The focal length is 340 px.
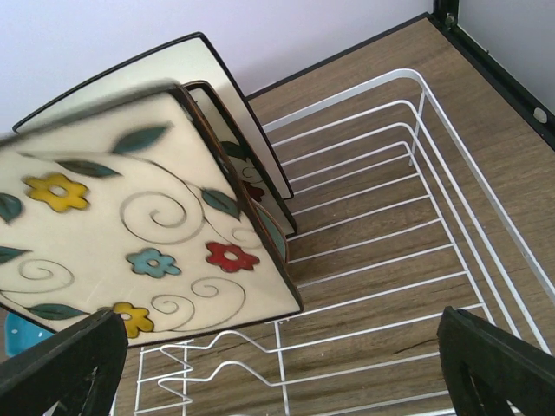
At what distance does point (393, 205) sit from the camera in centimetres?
39.4

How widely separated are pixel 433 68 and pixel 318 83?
0.17 meters

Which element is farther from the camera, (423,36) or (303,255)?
(423,36)

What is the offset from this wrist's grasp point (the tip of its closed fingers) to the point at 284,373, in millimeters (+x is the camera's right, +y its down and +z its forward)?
(7, 136, 250)

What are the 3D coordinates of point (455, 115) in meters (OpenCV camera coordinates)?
(0.229, -0.117, 0.427)

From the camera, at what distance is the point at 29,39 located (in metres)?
0.49

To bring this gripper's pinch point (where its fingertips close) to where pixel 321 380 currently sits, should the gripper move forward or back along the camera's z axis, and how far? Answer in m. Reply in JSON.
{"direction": "forward", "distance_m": 0.235}

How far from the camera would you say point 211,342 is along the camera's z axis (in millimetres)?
391

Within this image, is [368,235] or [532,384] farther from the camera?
[368,235]

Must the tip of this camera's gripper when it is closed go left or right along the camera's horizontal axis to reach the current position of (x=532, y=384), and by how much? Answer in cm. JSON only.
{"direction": "right", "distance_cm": 4.5}

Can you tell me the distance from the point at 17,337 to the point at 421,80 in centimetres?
62.5

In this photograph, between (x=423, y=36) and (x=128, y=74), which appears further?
(x=423, y=36)

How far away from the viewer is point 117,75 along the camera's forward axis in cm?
29.7

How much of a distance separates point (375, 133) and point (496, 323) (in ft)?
0.79

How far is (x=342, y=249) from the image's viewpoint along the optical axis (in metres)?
0.39

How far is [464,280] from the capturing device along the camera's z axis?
1.078 feet

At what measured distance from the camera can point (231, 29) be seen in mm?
539

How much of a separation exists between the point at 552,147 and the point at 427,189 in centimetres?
14.2

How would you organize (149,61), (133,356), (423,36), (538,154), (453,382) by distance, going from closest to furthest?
(453,382) → (149,61) → (538,154) → (133,356) → (423,36)

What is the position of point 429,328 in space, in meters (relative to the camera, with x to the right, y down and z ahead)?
(0.146, 0.115, 0.318)

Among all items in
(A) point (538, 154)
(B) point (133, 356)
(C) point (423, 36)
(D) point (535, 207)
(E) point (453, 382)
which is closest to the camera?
(E) point (453, 382)

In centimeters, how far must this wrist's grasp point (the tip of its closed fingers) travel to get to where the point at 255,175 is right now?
23.2

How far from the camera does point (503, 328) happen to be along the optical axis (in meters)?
0.30

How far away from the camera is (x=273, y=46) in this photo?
575mm

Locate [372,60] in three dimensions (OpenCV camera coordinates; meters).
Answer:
(0.154, -0.236, 0.536)

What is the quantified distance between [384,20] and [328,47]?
0.10 meters

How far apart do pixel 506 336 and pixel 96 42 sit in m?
0.61
